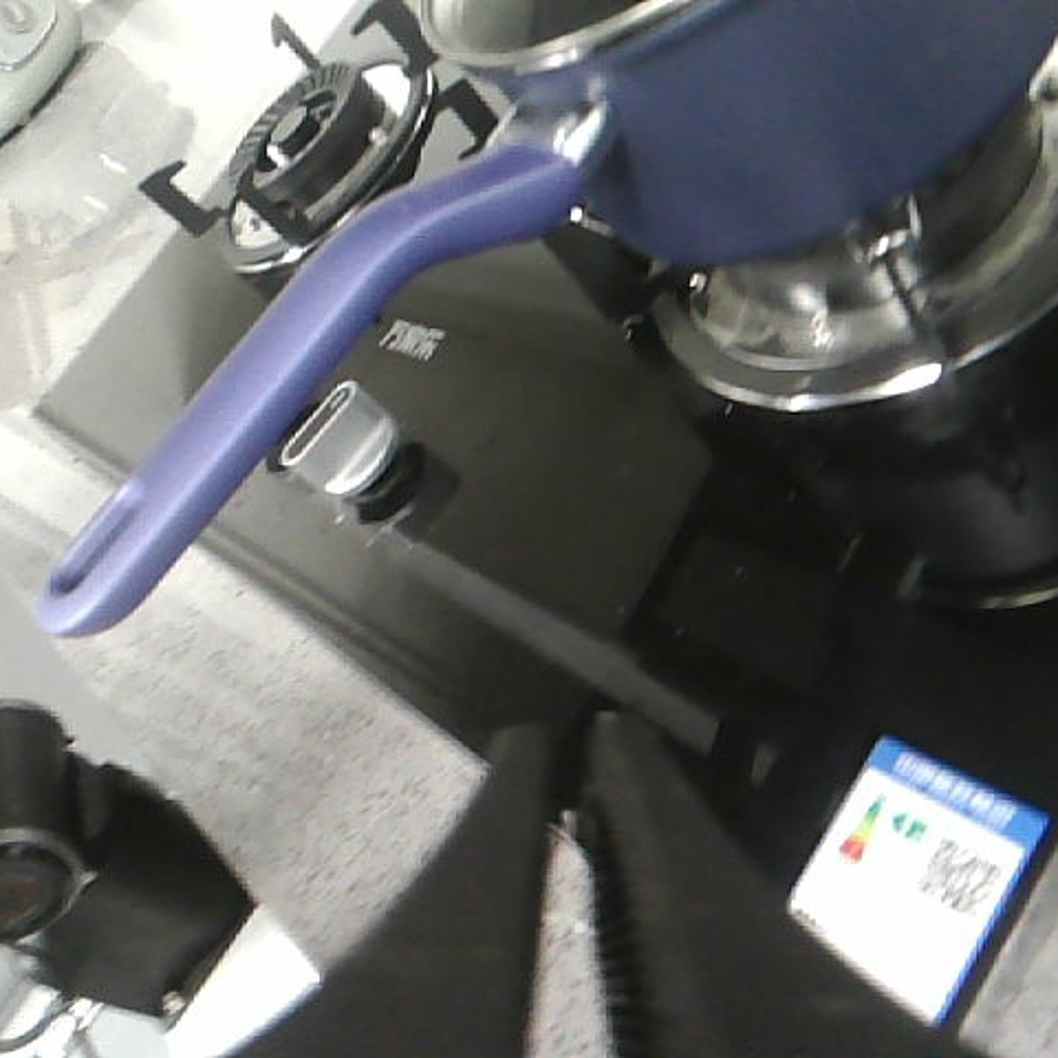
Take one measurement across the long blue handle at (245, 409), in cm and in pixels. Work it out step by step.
Actual size ≈ 16.5 cm
Edge pixels: (42, 597), (539, 141)
Apparent size = sqrt((539 - 42)^2 + (597 - 141)^2) = 674 px
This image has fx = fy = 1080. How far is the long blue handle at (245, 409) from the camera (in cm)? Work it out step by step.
Distance = focal length * actual size / apparent size = 1080 * 16.5 / 674 = 26.4 cm
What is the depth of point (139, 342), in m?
0.729
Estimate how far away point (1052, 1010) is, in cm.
23.3
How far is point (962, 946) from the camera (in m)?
0.247
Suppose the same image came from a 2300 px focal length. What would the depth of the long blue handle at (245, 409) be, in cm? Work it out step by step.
Distance = focal length * actual size / apparent size = 2300 * 16.5 / 674 = 56.3 cm
